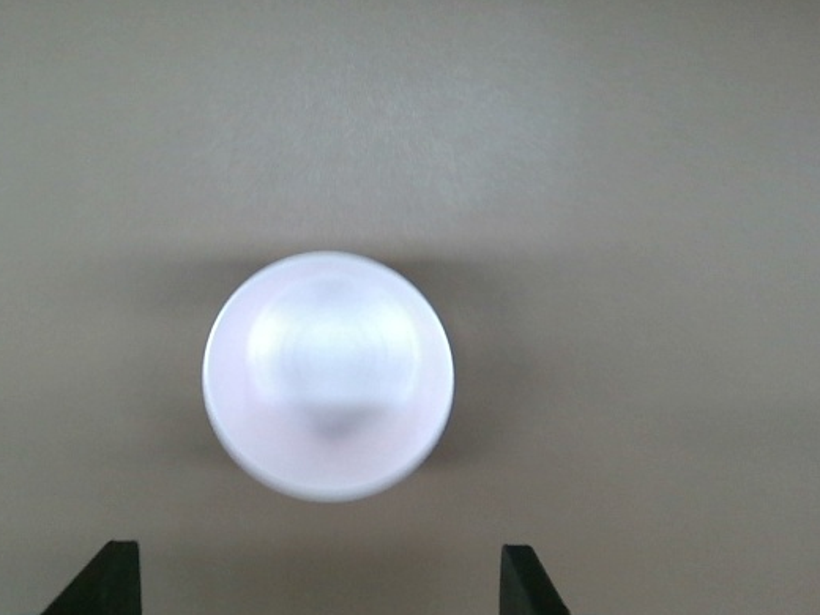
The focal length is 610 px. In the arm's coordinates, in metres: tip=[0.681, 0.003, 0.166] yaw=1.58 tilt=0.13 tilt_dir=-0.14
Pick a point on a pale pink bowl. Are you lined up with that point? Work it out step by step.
Pale pink bowl: pixel (327, 374)
Where the gripper would land: (348, 372)
Offset right in the image ≈ -0.011 m
Offset up in the image ≈ -0.001 m
Image right, in the arm's axes = (cos(yaw), sin(yaw)) = (cos(1.58), sin(1.58)) = (-0.009, 1.000)
Image up, in the arm's axes = (-sin(yaw), cos(yaw)) = (-1.000, -0.009)
Move = offset right × image right + offset up × image up = -0.011 × (-0.009, 1.000) + (-0.001) × (-1.000, -0.009) = (0.001, -0.011) m
Goal = tip + move = (0.681, 0.003) + (0.001, -0.011) = (0.682, -0.008) m
Distance to move = √(0.001² + (-0.011)²) = 0.011 m
Lined up (within 0.02 m)? 0.011 < 0.02, so yes
